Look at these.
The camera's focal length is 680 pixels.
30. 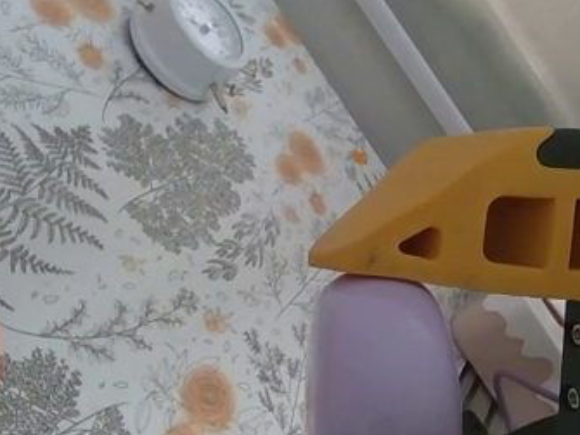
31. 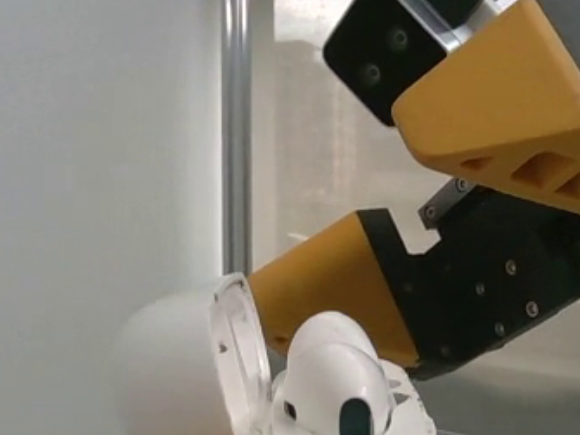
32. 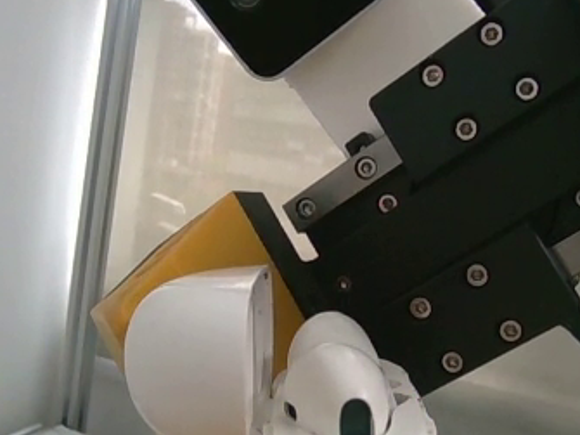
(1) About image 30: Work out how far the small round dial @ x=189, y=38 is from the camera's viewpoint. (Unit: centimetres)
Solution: 50.2
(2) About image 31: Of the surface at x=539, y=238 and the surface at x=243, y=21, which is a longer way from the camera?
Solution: surface at x=243, y=21
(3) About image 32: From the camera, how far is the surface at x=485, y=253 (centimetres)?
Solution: 15.4
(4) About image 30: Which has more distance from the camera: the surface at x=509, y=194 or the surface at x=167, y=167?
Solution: surface at x=167, y=167
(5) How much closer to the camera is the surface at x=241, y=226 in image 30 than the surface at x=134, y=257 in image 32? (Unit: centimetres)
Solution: 44.7
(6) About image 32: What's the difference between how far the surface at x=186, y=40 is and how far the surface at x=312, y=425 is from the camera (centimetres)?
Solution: 84.7
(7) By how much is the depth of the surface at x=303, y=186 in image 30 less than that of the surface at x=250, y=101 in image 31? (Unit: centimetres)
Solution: 36.5
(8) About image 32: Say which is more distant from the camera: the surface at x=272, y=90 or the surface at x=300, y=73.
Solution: surface at x=272, y=90
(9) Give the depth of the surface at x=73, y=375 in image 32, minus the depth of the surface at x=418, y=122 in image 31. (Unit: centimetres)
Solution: 79.0
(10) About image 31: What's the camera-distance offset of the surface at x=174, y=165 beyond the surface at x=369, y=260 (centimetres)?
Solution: 67.9
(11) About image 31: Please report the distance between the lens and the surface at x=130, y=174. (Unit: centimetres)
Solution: 86.3
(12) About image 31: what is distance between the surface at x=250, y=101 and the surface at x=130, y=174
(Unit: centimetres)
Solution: 20.6
